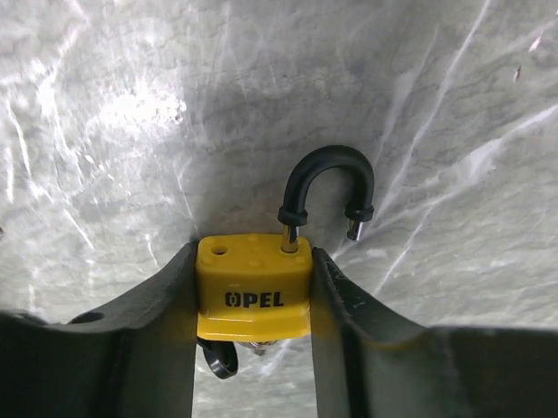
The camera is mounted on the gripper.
Prompt: Does the gap between the lens and the grey marble table at (124, 128) exceed 60 millimeters? True or false?
Response: true

Prompt: From where the camera is, is point (112, 57) the more distant one compared to point (501, 211)? True or false?
Response: false

Prompt: How long would a straight line from the yellow padlock at (254, 285) to point (318, 118) be? Answer in a sentence.
Response: Between the yellow padlock at (254, 285) and point (318, 118), the distance is 63 millimeters.

Prompt: If I'm looking through this camera, how far away is point (168, 128)? Answer in a sentence.
Response: The camera sees point (168, 128) at a depth of 119 millimeters.

Prompt: Distance, the grey marble table at (124, 128) to point (309, 81)? Answer in a sentence.
Response: The actual distance between the grey marble table at (124, 128) and point (309, 81) is close to 63 millimeters.

Prompt: Estimate how far from the lens the yellow padlock at (254, 285) is. Answer in a sentence.
Response: The yellow padlock at (254, 285) has a depth from the camera of 128 millimeters.

Prompt: For this image, determine the depth of point (304, 159). Answer in a sentence.
Response: The camera depth at point (304, 159) is 123 millimeters.

